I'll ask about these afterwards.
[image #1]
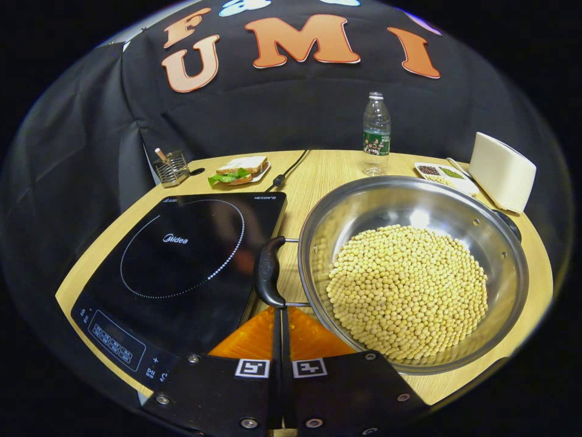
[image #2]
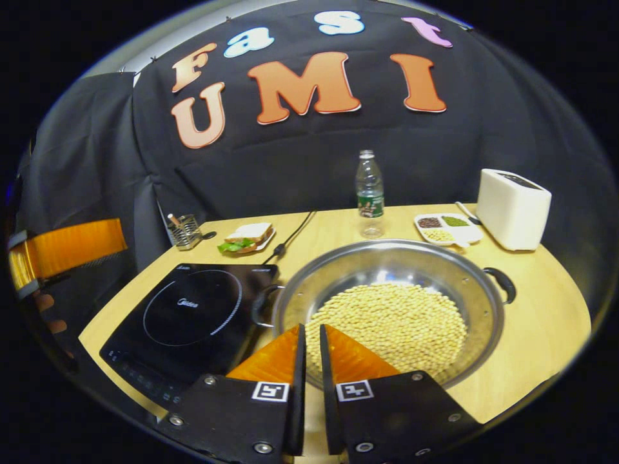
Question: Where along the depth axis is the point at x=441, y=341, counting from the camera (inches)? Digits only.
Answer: 6.9

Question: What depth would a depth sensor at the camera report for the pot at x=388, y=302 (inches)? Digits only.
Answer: 10.4

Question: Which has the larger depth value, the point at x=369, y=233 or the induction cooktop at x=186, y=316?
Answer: point at x=369, y=233

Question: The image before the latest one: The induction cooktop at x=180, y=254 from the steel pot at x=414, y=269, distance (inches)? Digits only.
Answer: 11.1

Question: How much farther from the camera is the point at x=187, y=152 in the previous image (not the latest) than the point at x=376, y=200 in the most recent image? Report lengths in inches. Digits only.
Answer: 11.6

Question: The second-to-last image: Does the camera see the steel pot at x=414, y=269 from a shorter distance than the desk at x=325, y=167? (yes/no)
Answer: yes

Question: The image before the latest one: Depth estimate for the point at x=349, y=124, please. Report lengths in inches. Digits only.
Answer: 21.8

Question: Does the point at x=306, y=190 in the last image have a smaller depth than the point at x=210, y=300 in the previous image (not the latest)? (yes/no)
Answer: no

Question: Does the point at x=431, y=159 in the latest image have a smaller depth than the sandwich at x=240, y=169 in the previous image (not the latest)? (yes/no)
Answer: no

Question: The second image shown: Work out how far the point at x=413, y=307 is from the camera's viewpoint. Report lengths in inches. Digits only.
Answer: 9.6

